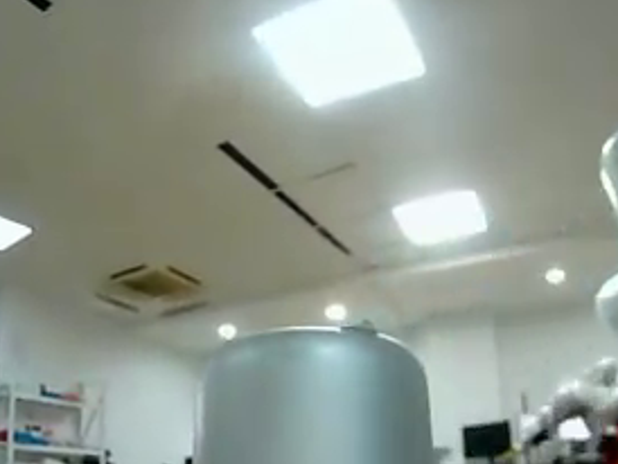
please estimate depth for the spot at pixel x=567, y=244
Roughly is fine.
It's about 376 cm away.

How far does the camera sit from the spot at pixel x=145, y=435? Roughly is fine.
About 489 cm.

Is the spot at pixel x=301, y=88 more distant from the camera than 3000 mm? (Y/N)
N

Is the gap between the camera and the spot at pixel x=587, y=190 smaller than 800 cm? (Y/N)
Y

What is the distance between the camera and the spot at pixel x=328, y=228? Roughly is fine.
Depth: 362 cm.

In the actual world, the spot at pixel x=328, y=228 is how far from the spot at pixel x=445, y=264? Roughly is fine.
It comes to 118 cm.

